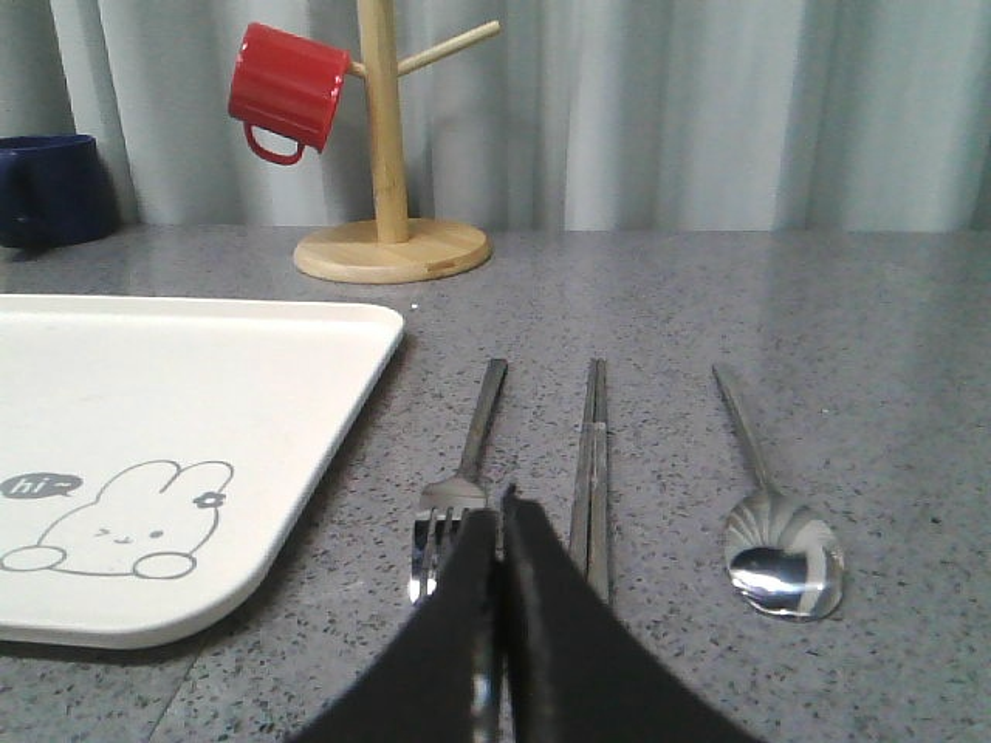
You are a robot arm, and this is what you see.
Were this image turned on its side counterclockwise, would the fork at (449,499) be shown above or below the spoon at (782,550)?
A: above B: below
B
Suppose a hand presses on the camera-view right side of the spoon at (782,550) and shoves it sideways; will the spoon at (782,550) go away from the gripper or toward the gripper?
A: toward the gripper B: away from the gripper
A
